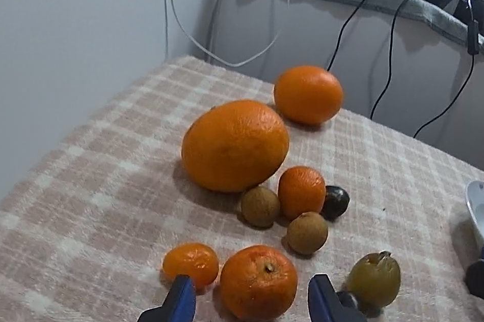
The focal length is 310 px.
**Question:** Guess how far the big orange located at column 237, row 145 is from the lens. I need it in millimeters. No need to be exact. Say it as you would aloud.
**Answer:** one hundred eighty-one millimetres

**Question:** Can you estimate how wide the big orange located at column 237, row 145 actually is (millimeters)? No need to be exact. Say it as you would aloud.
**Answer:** seventy millimetres

